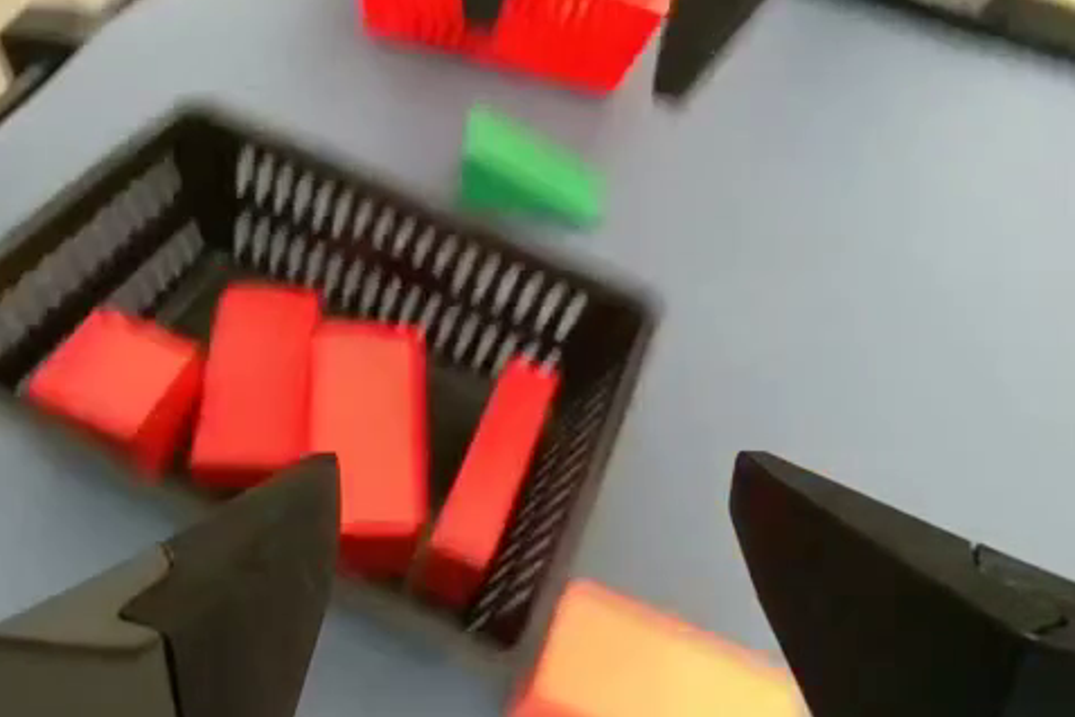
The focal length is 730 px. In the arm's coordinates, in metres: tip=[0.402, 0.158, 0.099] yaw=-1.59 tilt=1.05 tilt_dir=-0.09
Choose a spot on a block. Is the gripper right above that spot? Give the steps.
Block: pixel (458, 553)
Going straight down, the gripper lands at: (455, 670)
Error right in the image ~ -0.003 m
Error up in the image ~ 0.018 m
Image right, in the arm's axes = (cos(yaw), sin(yaw)) = (cos(-1.59), sin(-1.59)) = (-0.019, -1.000)
Image up, in the arm's axes = (-sin(yaw), cos(yaw)) = (1.000, -0.019)
Move = error right * image right + error up * image up = -0.003 * (-0.019, -1.000) + 0.018 * (1.000, -0.019) = (0.018, 0.003) m
New position = tip + move = (0.402, 0.158) + (0.018, 0.003) = (0.420, 0.161) m
Distance to move = sqrt(0.018**2 + 0.003**2) = 0.018 m
Lined up (within 0.02 m)? 0.018 < 0.02, so yes
